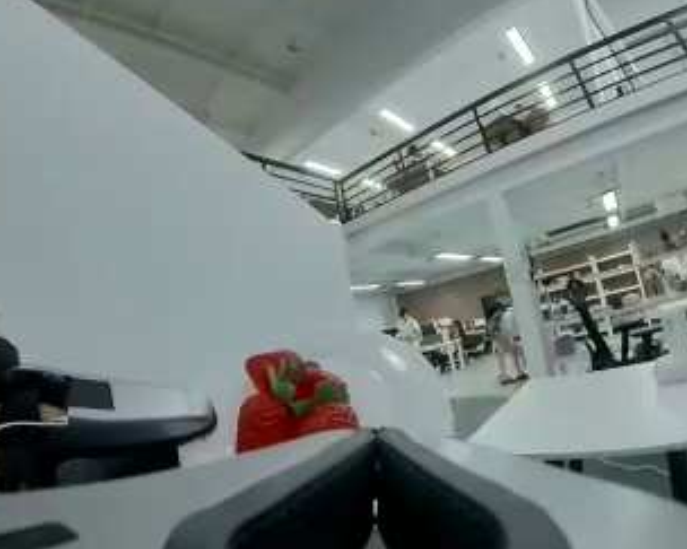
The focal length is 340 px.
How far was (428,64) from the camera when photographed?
5917 millimetres

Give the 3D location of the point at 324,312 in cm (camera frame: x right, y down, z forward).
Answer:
(-16.1, 32.0, 282.9)

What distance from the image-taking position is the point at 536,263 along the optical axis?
12.519 ft

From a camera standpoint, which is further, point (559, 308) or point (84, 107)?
point (559, 308)

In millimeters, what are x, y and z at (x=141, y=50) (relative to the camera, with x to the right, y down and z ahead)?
(-3775, -4021, 5121)

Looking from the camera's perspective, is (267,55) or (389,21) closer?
(389,21)

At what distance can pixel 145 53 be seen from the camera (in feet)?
17.013

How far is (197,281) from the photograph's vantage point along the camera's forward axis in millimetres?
2051

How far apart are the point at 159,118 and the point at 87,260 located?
3.742 feet

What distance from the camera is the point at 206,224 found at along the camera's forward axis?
220.0 centimetres

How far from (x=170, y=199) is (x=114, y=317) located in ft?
2.675

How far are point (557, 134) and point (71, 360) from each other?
4663 mm

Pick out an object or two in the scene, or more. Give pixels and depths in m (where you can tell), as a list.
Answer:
- strawberries [288,394]
- table [640,410]: 0.682 m

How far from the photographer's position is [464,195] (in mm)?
4229

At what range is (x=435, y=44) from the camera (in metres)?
4.564

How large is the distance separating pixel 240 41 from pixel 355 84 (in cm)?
229.3

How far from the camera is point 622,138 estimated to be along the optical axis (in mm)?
2871

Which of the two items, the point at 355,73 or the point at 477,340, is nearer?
the point at 355,73
